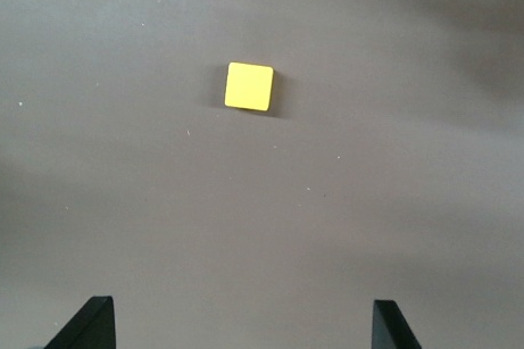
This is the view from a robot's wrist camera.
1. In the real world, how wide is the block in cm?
5.0 cm
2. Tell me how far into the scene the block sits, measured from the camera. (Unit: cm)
49.7 cm
